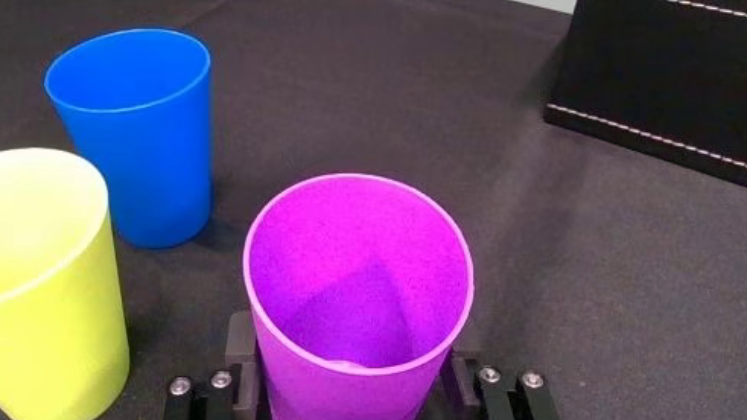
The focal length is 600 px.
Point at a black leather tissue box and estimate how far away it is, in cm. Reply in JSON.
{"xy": [686, 40], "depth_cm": 27.6}
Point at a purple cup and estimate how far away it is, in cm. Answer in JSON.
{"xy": [361, 285], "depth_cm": 18.3}
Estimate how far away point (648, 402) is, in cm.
21.0
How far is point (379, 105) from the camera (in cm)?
35.8
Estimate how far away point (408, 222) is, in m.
0.17
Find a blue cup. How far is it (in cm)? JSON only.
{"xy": [131, 134], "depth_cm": 22.1}
